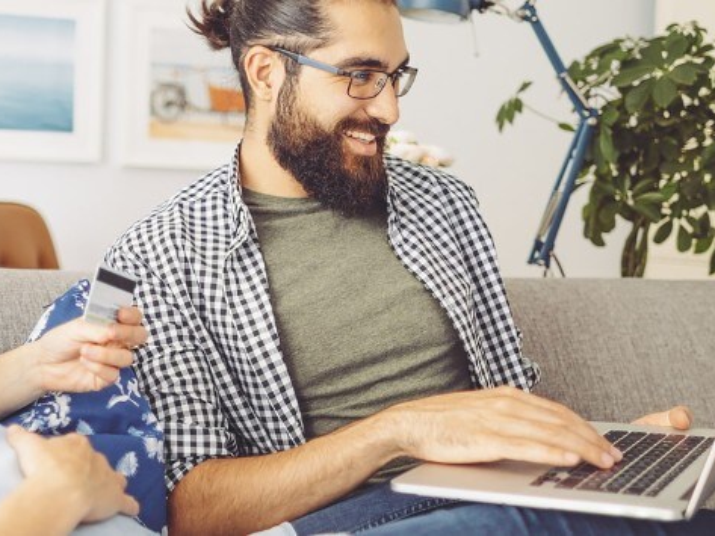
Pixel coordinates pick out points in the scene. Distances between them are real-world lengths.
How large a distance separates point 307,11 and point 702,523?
808mm

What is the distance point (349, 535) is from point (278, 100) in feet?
2.43

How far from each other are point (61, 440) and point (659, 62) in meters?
1.59

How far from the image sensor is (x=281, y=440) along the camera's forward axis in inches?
60.9

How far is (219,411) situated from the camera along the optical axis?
1.51 meters

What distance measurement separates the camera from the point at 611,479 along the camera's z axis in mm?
1265

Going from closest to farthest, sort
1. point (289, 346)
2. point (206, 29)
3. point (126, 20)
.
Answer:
point (289, 346), point (206, 29), point (126, 20)

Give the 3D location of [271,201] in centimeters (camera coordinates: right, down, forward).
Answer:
(-11, -8, 174)

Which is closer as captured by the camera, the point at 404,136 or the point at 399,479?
the point at 399,479

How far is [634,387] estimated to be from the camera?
190 cm

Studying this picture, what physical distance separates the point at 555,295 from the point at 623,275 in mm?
760

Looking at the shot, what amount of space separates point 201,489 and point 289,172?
48 cm

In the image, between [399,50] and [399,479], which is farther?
[399,50]

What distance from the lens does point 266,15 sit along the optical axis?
1.81 m

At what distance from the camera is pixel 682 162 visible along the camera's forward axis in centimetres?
247

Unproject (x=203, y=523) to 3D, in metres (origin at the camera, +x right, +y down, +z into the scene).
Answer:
(-0.15, 0.25, 1.40)

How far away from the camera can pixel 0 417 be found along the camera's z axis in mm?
1243

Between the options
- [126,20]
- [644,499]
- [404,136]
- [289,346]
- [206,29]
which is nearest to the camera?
[644,499]

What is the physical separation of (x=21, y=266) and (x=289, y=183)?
1674 mm

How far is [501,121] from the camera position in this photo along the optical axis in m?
2.78

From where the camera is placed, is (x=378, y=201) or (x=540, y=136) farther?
(x=540, y=136)

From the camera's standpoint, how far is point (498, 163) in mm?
4488

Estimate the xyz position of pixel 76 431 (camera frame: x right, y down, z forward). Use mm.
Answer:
(-256, 150, 1281)
